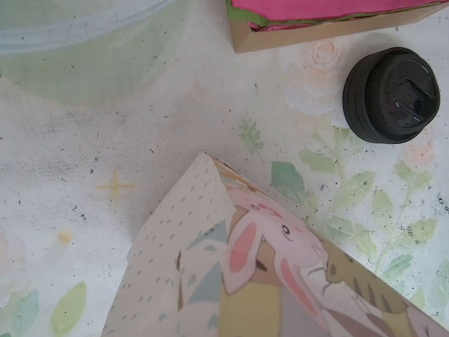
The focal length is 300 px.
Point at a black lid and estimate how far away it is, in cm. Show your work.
Pixel: (390, 87)
Opposite edges: (377, 53), (404, 141)
Span in the image = √((404 − 377)² + (141 − 53)²) = 92 px
True span ≈ 8.7 cm
Depth = focal length × true span / span in the image = 300 × 8.7 / 92 = 28.4 cm
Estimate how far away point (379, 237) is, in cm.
34.8
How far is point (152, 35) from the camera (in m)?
0.28
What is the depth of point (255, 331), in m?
0.07
